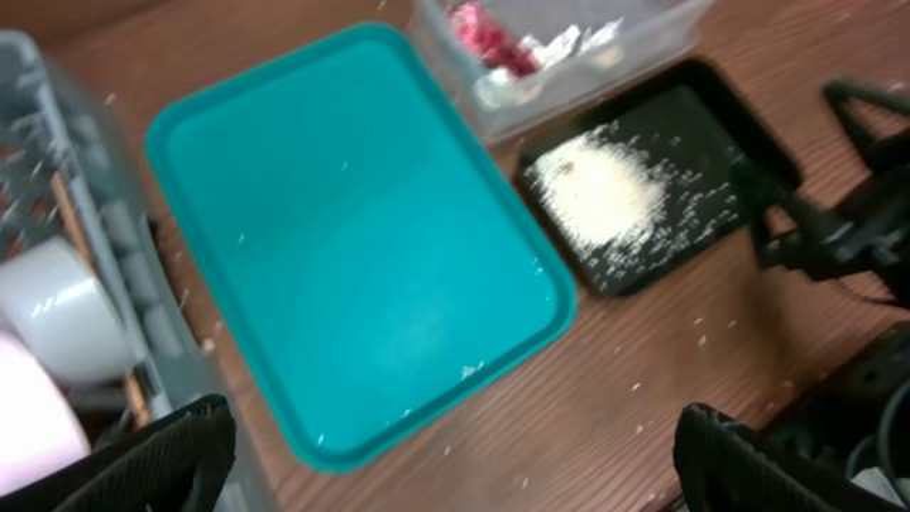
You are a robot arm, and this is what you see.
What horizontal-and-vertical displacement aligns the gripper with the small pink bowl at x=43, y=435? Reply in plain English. 26.8 centimeters left and 16.3 centimeters down in the tool frame.
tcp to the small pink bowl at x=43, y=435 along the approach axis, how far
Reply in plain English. About 14.4 centimeters, forward only.
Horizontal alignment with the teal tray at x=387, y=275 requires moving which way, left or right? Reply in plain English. I'm going with left.
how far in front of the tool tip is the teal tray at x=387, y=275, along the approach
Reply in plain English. Roughly 33.5 centimeters ahead of the tips.
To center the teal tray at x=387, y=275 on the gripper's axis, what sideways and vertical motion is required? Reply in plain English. Aligning the claw with the teal tray at x=387, y=275 in gripper coordinates takes 6.9 centimeters left and 14.7 centimeters down.
